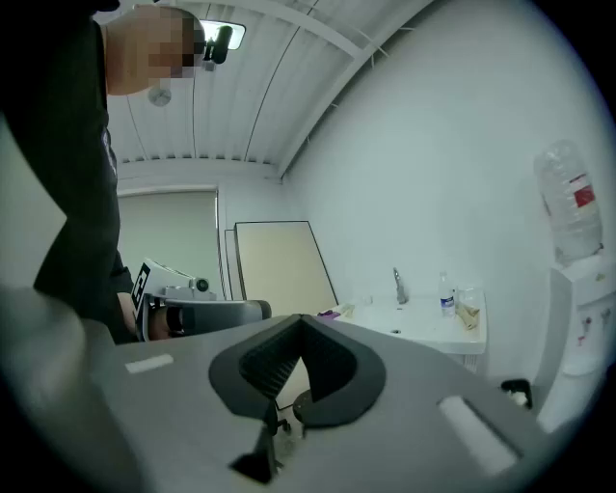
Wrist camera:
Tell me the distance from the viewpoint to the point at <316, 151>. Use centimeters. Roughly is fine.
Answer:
160 centimeters
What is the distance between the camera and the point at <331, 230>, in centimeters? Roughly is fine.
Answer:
151 centimeters
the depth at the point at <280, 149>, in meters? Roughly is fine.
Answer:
1.90 meters
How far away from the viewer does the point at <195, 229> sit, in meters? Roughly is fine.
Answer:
1.64 meters
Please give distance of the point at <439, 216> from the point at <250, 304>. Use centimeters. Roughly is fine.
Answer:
102 centimeters
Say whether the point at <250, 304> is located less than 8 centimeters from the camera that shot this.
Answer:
no
